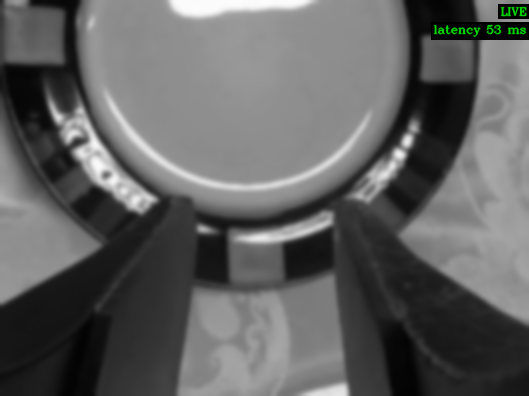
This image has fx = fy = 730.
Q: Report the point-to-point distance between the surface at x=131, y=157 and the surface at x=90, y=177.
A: That's roughly 2.1 centimetres.
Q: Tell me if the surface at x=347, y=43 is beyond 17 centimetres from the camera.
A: yes
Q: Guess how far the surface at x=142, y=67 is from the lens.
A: Maybe 33.1 centimetres.
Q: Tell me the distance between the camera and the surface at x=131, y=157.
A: Its depth is about 33.0 centimetres.
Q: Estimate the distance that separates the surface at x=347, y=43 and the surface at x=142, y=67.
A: The distance is about 10.0 centimetres.
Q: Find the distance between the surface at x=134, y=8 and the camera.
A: Depth: 32.8 centimetres.
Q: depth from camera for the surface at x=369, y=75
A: I'd estimate 35.6 centimetres.
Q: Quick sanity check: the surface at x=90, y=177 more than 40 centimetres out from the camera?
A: no
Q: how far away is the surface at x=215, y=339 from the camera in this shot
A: About 35.0 centimetres from the camera.
